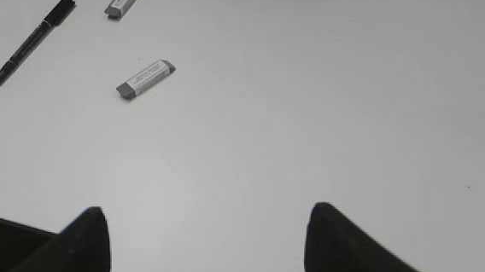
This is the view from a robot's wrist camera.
Prompt: Between the eraser and the image centre, which has the larger pixel x-coordinate, the centre or the object?
1. the centre
2. the object
Response: 1.

Prompt: If a wipe transition reveals the image starting from the right edge, is the gripper revealed after or before the eraser?
1. before
2. after
Response: 1.

